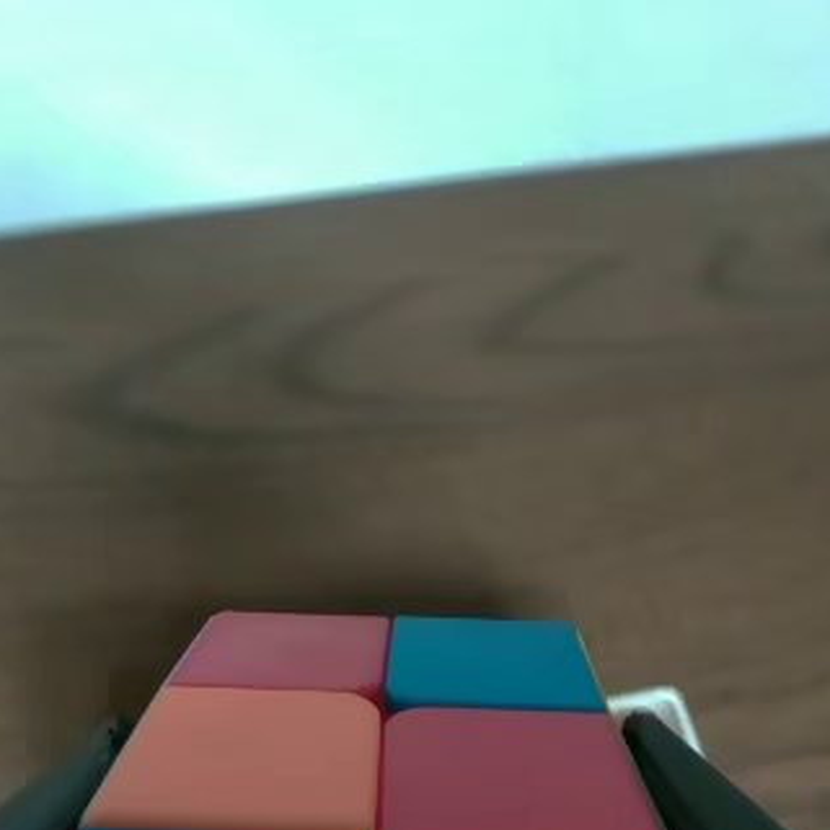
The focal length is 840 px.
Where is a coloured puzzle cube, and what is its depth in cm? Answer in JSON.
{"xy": [262, 826], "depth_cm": 6.8}
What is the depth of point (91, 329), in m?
0.393
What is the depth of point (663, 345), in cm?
44.1
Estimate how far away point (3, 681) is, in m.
0.318
